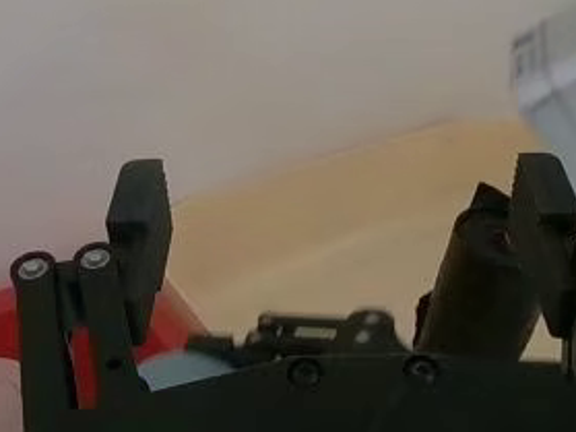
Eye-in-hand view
Guess how far pixel (459, 104) is from the lens. [cm]
Answer:
Roughly 65.5 cm
How far away does pixel (401, 271) sit from the point where this was shot in cm?
Answer:
Roughly 64.1 cm
What is the true 3D distance from pixel (147, 75) to pixel (364, 13) in cm?
Answer:
Roughly 16.6 cm
Which of pixel (271, 180) or pixel (147, 75) is the shorter distance from the camera?
Answer:
Pixel (147, 75)
Is pixel (114, 102) at a shallower depth than pixel (364, 13)? Yes or no?
Answer:
Yes
Camera-to-pixel (405, 5) range in cm?
Answer:
Roughly 54.2 cm
How much distance lies between pixel (459, 104) and pixel (114, 102), point to point in cm?
Answer:
Roughly 32.8 cm
If I drew a straight line from pixel (401, 271) to pixel (271, 180), how long would it be in cm?
Answer:
Roughly 15.3 cm
